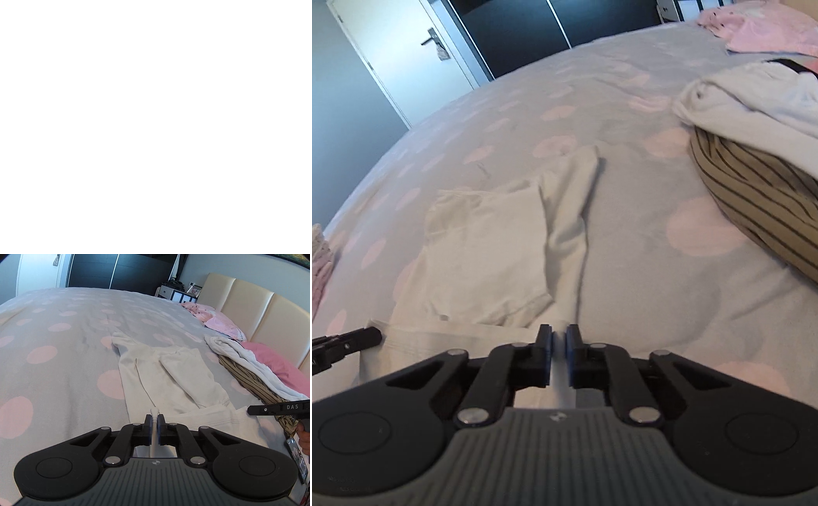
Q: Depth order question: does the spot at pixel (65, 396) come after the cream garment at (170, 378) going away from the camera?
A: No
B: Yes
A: A
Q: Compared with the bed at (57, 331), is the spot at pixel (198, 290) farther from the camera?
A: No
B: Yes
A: B
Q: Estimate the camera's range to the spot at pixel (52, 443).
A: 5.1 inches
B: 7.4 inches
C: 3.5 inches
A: A
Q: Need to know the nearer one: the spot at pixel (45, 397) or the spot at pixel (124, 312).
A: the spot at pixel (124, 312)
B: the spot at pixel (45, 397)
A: B
